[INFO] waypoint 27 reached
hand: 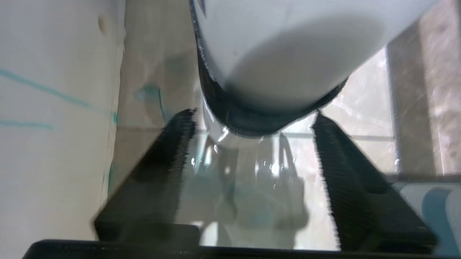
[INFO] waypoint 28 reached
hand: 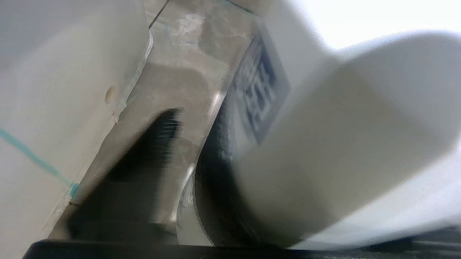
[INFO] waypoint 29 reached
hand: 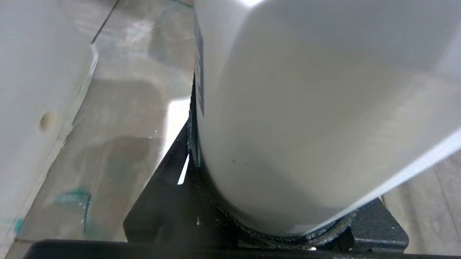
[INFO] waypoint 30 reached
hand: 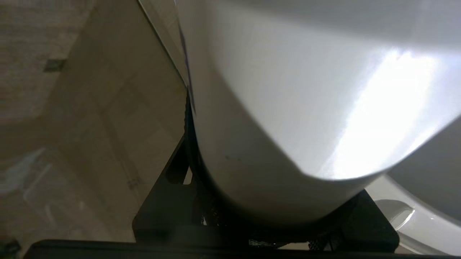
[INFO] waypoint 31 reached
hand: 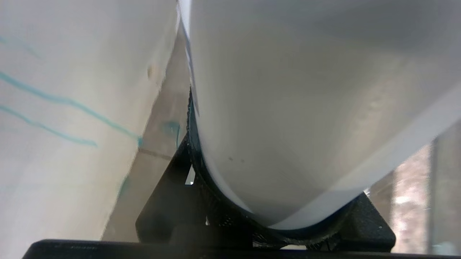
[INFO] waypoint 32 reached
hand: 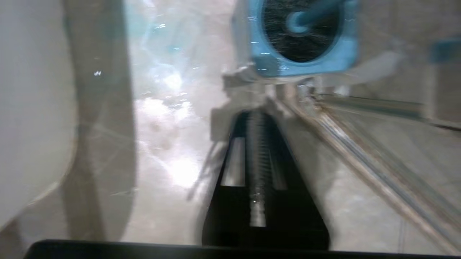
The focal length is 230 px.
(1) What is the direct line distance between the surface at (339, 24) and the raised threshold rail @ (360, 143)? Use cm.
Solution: 26 centimetres
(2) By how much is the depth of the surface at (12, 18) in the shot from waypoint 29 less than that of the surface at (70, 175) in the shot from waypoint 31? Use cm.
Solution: 3 centimetres
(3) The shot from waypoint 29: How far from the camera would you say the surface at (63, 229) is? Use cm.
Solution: 21 centimetres
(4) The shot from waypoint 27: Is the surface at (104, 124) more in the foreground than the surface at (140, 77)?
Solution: Yes
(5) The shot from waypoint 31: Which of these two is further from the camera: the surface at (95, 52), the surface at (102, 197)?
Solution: The surface at (102, 197)
